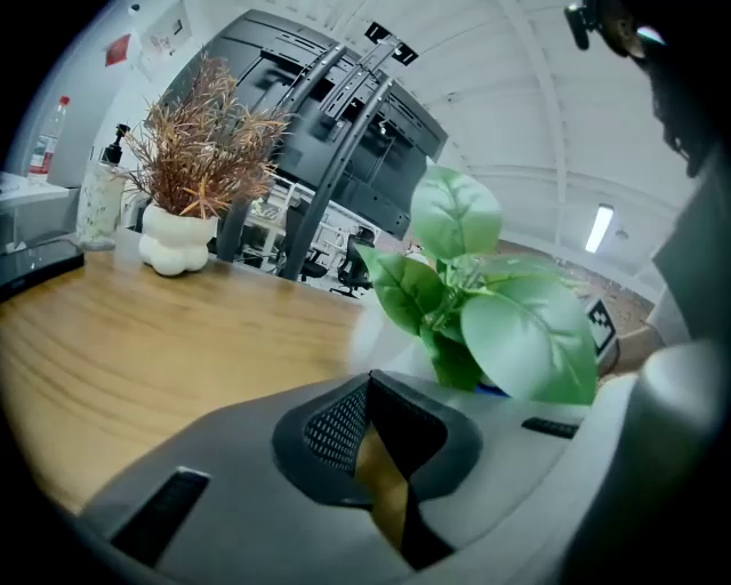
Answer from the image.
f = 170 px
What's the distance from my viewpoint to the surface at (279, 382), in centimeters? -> Around 12.6 centimeters
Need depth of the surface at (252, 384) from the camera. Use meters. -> Around 0.110 meters
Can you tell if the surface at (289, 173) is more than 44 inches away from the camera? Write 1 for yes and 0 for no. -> 0
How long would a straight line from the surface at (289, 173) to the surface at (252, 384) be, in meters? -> Around 0.583 meters
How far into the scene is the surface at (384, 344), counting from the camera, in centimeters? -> Around 28.5 centimeters
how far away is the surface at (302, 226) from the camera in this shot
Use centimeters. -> Around 47.7 centimeters
